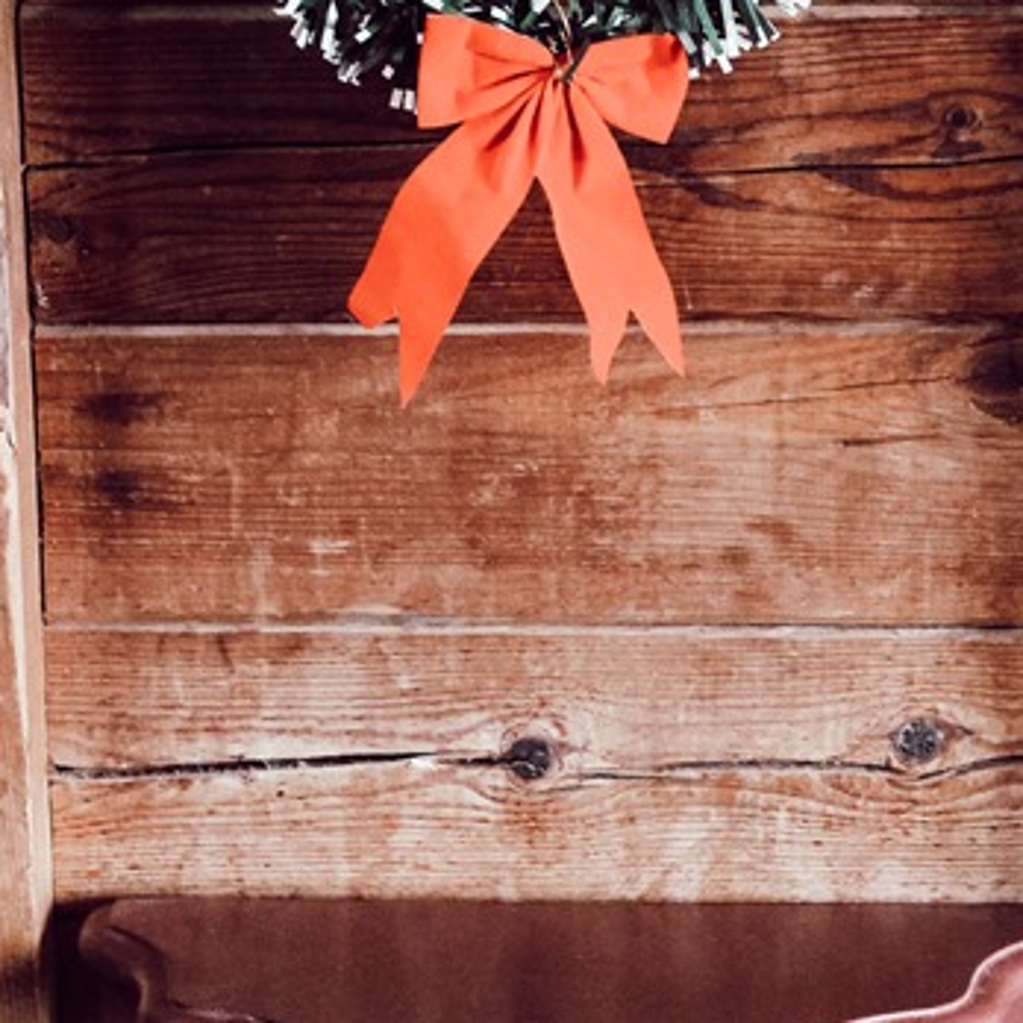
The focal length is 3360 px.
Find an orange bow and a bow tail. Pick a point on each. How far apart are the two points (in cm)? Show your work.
Orange bow: at (498, 177), depth ≈ 188.2 cm
Bow tail: at (609, 245), depth ≈ 189.2 cm
Difference across the image ≈ 7.2 cm
Depth difference = 189.2 - 188.2 = 1.0 cm
Straight-line distance = √(difference across the image² + depth difference²) = √(7.2² + 1.0²) = 7.3 cm
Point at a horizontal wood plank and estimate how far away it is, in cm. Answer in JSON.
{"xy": [718, 121], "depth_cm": 199.5}
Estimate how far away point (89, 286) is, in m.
2.01
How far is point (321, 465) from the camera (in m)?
2.03
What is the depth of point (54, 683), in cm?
206.4
